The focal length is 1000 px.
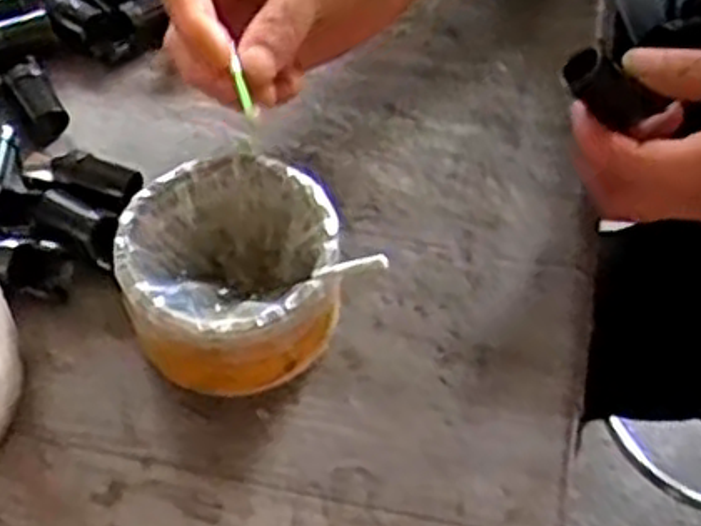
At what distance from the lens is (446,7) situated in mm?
527

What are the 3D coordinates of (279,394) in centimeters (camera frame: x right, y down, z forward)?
(-2.9, 5.3, 40.8)

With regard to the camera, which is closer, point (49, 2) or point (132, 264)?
point (132, 264)

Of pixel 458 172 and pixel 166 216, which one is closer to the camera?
pixel 166 216

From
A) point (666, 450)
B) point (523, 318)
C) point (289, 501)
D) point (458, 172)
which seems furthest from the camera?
point (666, 450)

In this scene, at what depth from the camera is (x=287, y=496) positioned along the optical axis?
1.264ft

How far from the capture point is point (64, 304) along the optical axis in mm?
427

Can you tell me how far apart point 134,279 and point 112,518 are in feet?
0.290

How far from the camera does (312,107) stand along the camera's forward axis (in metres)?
0.492

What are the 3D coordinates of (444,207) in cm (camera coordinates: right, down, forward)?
(4.4, -2.6, 46.3)

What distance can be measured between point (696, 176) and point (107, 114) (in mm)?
277

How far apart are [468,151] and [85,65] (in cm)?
20.0

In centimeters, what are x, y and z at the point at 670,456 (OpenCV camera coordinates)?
(36.0, 21.7, 115.0)

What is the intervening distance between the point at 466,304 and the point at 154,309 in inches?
5.31

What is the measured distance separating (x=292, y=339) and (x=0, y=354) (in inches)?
4.32

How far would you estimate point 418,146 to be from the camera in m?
0.483

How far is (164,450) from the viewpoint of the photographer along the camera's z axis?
0.394 metres

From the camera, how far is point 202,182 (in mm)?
414

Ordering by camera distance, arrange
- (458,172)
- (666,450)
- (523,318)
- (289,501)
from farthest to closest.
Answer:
(666,450) → (458,172) → (523,318) → (289,501)

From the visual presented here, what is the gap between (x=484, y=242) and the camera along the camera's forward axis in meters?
0.449

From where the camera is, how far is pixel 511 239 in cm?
44.9

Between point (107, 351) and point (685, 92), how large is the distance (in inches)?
10.38

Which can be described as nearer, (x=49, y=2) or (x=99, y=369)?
(x=99, y=369)
